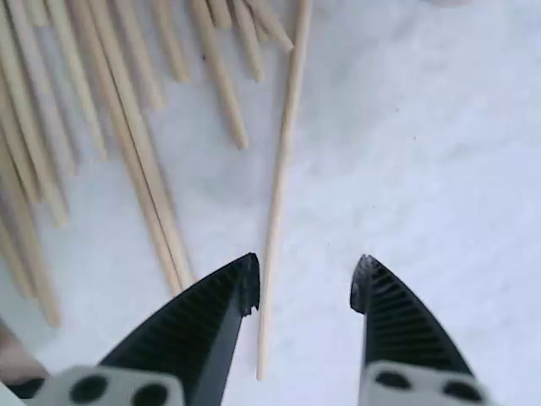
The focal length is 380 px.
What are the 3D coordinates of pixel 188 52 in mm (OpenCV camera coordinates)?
(-30, -56, 149)

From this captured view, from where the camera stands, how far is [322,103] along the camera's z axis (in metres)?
0.163

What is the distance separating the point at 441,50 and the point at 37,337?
22.6cm

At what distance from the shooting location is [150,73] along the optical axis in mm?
148

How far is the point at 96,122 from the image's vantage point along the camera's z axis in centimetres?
15.4

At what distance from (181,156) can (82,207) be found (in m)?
0.049

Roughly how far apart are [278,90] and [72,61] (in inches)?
3.11

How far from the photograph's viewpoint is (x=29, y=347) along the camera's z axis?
0.186 m

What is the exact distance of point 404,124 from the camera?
172mm

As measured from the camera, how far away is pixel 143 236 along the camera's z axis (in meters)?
0.175

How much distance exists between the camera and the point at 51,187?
160 millimetres

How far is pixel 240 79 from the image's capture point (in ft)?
0.509

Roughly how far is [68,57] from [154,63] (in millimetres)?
31

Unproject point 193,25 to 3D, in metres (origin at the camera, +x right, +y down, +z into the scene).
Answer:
(-0.027, -0.064, 0.145)

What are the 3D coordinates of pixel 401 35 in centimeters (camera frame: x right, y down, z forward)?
(5.6, -6.6, 15.7)

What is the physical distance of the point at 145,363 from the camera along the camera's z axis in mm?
83

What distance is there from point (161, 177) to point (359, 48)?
0.098 meters
